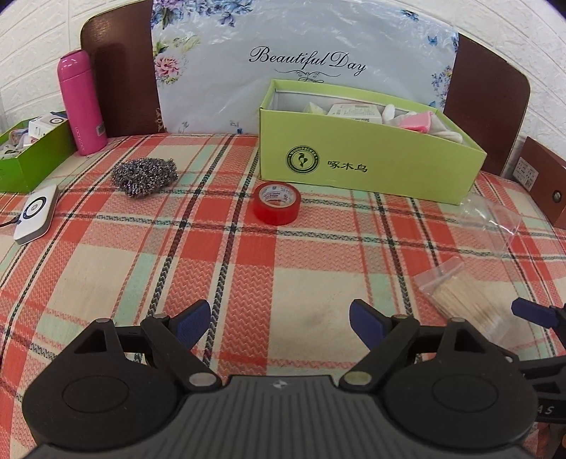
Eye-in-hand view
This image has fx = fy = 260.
To pick up the red tape roll, how wide is it across? Measure in millimetres. About 45 mm
Please give distance of the pink bottle at (x=77, y=91) from the green box at (x=405, y=163). Measure in millimetres. About 501 mm
Of the checked cloth and the pink bottle, which has the smaller depth? The checked cloth
What's the 3D distance the checked cloth at (x=119, y=257) to the red tape roll at (x=276, y=203)? Measure in millimetres. About 159 mm
